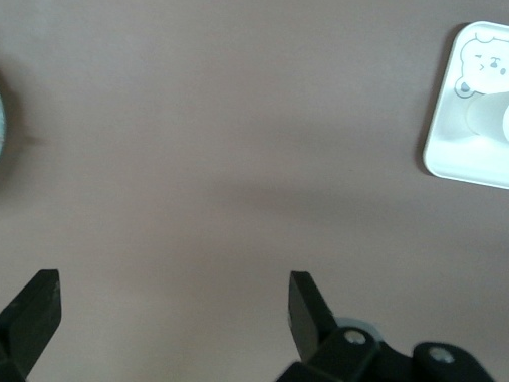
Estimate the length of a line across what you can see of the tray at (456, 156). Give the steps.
Actual size ~ 22.6 cm
Opposite edges: (469, 23), (469, 182)
Apparent size = 182 - 23 = 159 px
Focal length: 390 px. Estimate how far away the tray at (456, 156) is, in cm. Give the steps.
Depth = focal length * actual size / apparent size = 390 * 22.6 / 159 = 55.4 cm
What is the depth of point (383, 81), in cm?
54.9
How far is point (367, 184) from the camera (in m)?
0.57
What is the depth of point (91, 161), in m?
0.56
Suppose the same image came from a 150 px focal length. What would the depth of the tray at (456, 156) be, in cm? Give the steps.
Depth = focal length * actual size / apparent size = 150 * 22.6 / 159 = 21.3 cm
